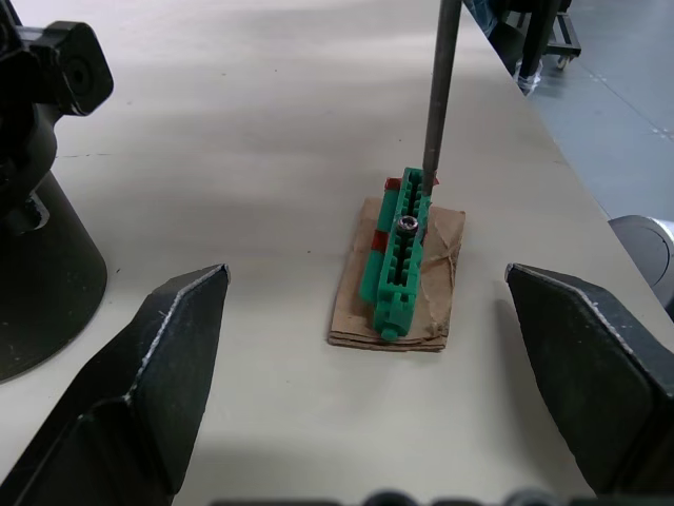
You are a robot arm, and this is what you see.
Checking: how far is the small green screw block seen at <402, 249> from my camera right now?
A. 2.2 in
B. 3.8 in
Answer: B. 3.8 in
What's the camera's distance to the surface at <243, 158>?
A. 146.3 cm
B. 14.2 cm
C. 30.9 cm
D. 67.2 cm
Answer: B. 14.2 cm
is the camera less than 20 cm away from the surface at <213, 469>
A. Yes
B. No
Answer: A. Yes
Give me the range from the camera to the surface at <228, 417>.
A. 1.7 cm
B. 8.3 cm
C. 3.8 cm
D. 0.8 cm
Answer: B. 8.3 cm
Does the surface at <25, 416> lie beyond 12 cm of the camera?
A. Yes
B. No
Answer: B. No
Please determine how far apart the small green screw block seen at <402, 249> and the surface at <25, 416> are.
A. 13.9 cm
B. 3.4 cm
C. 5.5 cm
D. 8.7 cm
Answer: D. 8.7 cm
